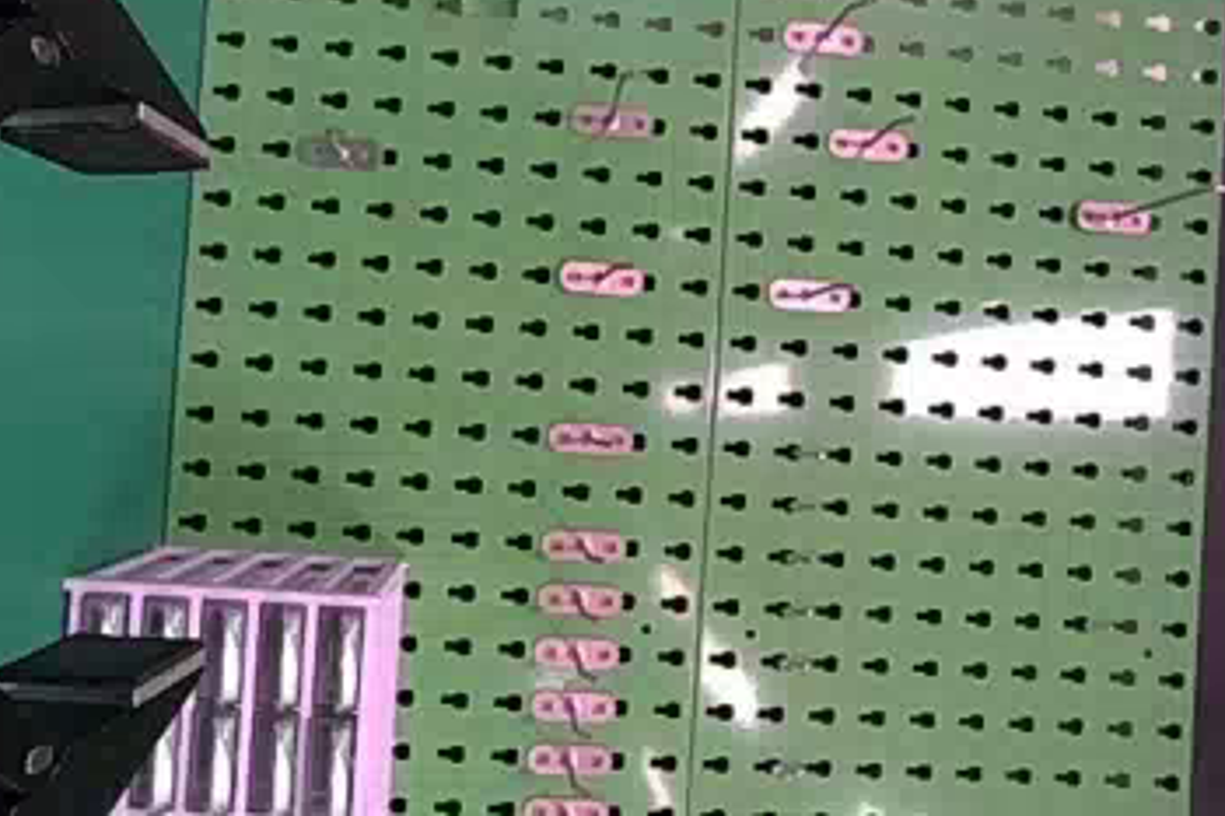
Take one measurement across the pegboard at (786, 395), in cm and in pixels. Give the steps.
Actual span ≈ 96.9 cm
Edges: (180, 395), (1205, 395)
Apparent span = 1205 − 180 = 1025 px
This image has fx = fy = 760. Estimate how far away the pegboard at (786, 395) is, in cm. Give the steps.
Depth = focal length × actual span / apparent span = 760 × 96.9 / 1025 = 71.8 cm
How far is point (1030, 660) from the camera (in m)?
0.713
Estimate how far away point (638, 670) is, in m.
0.694
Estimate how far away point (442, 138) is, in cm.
69.4
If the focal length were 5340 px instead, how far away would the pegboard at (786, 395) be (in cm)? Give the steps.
Depth = focal length × actual span / apparent span = 5340 × 96.9 / 1025 = 504.8 cm
